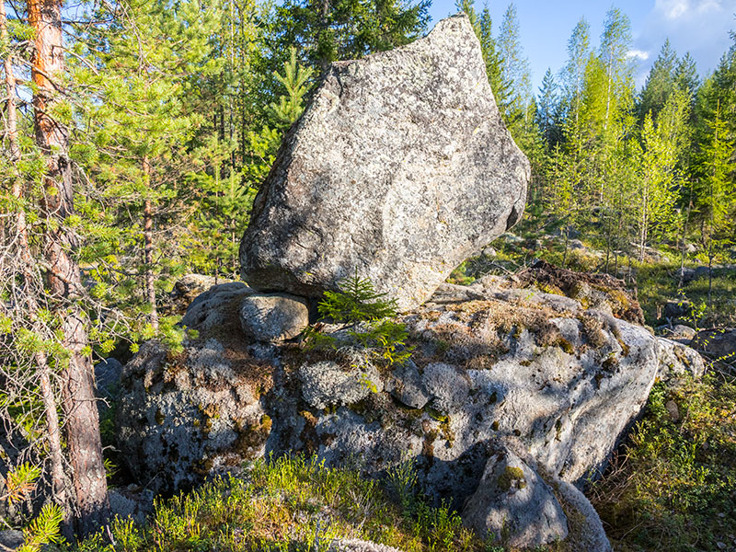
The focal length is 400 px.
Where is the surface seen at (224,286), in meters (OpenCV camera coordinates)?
(-3.18, 0.23, 8.90)

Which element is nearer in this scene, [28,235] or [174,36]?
[28,235]

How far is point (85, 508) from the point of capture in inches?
206

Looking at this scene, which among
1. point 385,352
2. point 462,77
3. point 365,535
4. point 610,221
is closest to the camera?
point 365,535

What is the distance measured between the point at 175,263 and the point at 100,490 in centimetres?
550

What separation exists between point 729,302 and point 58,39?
22417 mm

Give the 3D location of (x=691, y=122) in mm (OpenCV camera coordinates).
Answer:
(35194, -16669, 43502)

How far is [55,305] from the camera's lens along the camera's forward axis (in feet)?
16.4

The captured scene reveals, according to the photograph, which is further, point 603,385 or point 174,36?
point 174,36

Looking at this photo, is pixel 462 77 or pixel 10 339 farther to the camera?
pixel 462 77

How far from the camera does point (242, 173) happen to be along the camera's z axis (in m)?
13.9

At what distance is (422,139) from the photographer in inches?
269

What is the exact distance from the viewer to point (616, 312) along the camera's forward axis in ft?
28.6

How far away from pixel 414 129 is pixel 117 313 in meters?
5.20

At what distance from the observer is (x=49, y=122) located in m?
4.75

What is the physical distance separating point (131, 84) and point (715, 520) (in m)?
9.94

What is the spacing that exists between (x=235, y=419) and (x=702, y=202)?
2157cm

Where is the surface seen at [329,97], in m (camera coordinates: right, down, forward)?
(-0.61, -2.87, 6.45)

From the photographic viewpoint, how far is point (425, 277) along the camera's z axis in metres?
7.03

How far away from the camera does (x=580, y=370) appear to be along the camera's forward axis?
6.30 meters

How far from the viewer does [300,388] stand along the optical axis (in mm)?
6046

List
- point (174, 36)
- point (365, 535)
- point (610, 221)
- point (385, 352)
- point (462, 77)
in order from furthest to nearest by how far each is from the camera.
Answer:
point (610, 221) > point (174, 36) > point (462, 77) > point (385, 352) > point (365, 535)

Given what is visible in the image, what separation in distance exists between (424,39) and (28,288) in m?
6.79
